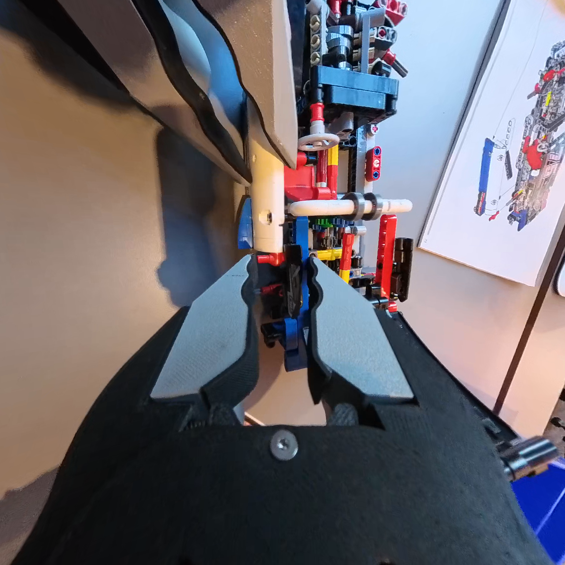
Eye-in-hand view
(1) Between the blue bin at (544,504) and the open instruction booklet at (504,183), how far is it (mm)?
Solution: Estimated: 402 mm.
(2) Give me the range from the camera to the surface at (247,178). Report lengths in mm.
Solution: Close to 135 mm.
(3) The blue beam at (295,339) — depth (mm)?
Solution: Around 156 mm.
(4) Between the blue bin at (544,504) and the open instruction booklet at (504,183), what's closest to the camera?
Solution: That's the open instruction booklet.
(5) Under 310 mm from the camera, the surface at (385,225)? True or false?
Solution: True.
